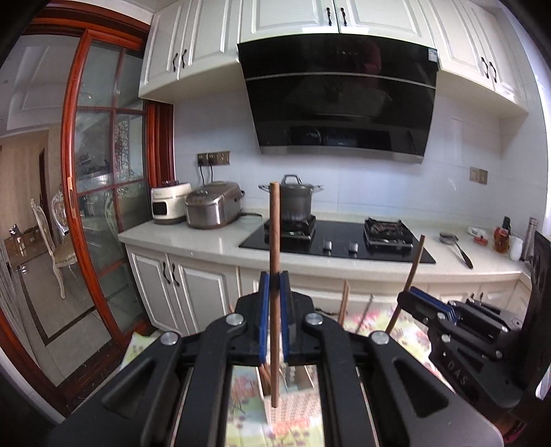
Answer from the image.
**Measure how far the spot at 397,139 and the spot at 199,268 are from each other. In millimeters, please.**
Estimated: 1126 millimeters.

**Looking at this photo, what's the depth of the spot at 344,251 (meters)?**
The depth is 0.788 meters.

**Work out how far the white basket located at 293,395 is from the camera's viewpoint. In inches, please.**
Its depth is about 8.8 inches.

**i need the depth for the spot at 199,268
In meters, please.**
Approximately 0.879 meters.

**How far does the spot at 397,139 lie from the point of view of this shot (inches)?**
Depth: 34.2 inches.

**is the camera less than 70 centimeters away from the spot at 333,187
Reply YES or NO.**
NO.

